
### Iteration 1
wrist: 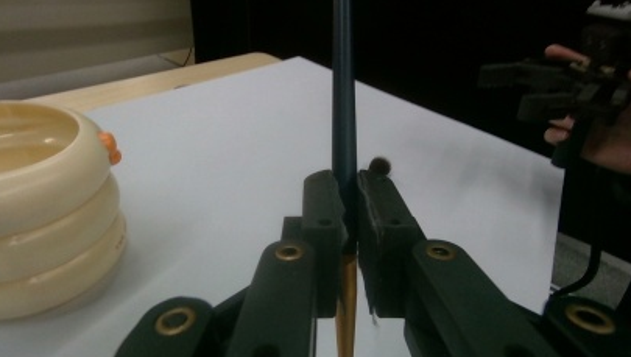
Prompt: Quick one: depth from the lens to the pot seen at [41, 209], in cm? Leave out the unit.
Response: 16.4

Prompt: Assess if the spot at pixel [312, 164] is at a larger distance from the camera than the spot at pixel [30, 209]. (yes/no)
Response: Yes


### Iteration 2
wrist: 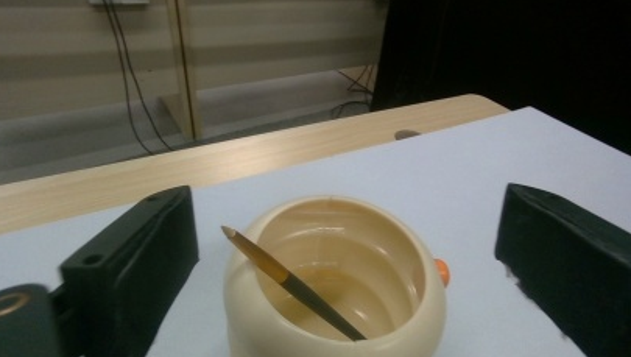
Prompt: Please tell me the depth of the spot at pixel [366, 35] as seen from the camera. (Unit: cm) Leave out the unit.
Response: 172.7


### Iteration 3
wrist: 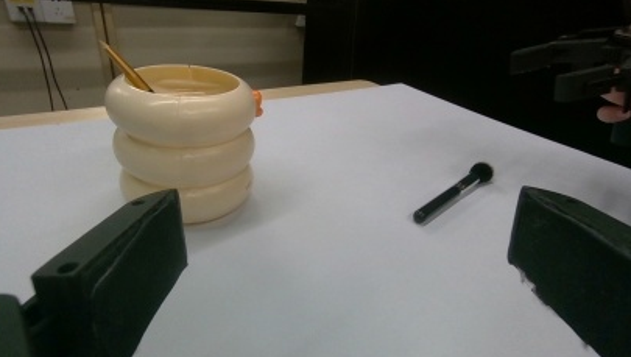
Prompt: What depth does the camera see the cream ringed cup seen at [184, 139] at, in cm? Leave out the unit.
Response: 21.4

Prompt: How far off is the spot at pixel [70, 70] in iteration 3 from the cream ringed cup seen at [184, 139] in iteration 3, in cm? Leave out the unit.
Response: 131.8

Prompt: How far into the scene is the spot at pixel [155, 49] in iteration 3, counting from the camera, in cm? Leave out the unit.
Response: 137.7


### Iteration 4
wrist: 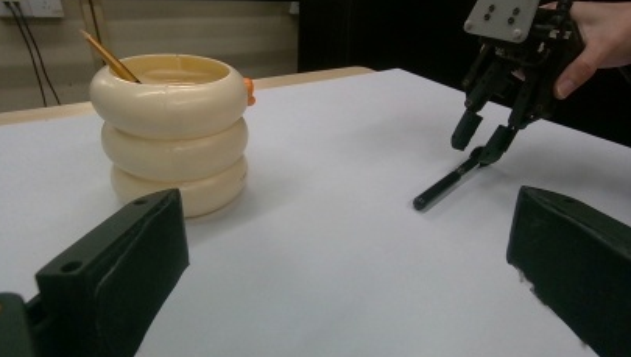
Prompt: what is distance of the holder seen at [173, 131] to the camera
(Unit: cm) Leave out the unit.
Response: 20.6

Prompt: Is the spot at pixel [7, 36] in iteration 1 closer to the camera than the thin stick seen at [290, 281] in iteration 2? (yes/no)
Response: No


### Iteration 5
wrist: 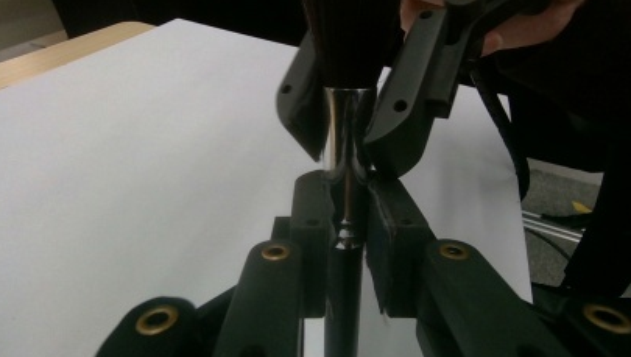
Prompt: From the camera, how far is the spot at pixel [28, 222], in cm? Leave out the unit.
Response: 21.7


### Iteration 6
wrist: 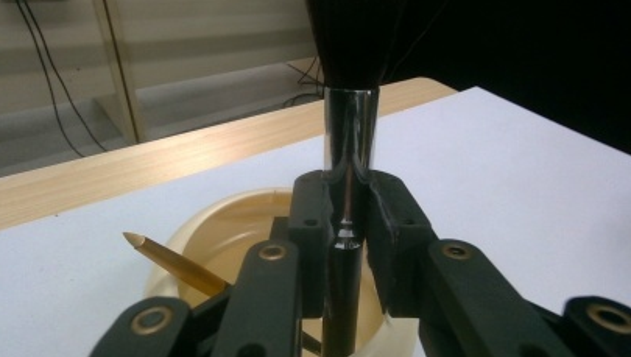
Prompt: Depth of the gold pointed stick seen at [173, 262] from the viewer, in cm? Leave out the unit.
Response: 9.0

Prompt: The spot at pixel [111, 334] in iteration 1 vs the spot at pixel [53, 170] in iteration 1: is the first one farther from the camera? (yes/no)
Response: Yes

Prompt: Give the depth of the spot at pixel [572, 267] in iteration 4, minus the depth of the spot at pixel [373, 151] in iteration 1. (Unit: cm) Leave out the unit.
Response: -35.7

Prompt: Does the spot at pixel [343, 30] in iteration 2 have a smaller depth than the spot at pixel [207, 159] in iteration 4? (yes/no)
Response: No

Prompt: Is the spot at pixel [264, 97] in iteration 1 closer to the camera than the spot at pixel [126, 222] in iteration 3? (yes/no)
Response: No

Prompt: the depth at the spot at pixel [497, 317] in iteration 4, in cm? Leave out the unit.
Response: 20.9

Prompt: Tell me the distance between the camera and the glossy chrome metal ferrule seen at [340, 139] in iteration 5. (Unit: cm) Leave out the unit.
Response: 8.3

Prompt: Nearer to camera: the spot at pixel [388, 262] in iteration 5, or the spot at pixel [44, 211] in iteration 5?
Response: spot at pixel [388, 262] in iteration 5

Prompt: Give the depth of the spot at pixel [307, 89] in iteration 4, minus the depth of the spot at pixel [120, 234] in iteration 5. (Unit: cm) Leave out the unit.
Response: 31.1

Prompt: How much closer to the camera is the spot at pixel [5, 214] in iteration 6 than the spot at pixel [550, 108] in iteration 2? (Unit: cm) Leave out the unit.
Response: 77.7

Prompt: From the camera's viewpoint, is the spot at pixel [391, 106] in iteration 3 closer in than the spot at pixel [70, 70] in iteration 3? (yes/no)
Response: Yes

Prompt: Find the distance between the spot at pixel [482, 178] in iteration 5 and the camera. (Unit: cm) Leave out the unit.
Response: 30.4

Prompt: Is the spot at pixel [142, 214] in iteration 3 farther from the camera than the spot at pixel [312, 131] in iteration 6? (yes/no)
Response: No

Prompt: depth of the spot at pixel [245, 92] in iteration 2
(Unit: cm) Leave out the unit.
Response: 166.1

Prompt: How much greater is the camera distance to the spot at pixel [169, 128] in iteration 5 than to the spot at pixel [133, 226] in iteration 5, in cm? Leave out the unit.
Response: 8.6

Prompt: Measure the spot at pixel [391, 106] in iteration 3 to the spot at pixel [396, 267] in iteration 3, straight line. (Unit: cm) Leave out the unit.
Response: 38.3

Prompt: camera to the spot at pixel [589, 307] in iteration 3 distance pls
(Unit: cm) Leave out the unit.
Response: 6.3

